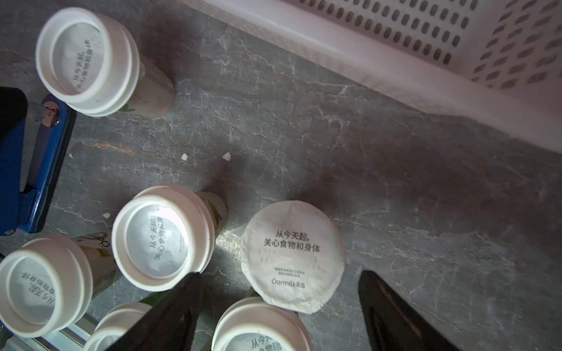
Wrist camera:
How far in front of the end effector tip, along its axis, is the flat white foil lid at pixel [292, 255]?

3.9 cm

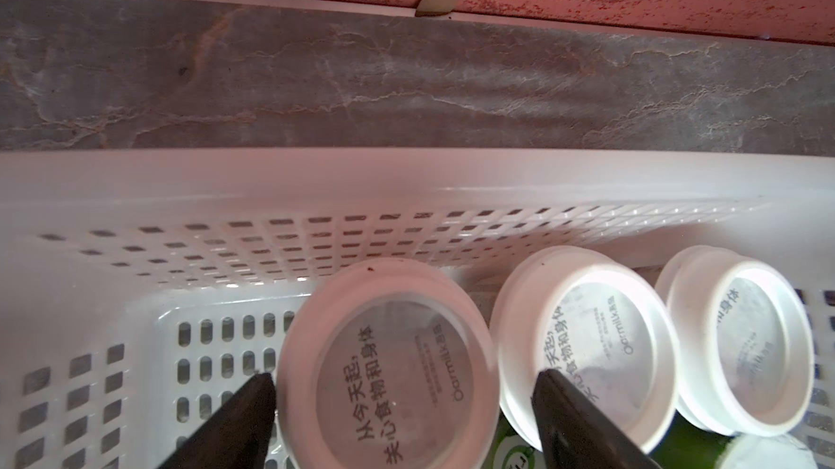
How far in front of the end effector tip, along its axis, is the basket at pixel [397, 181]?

1.3 cm

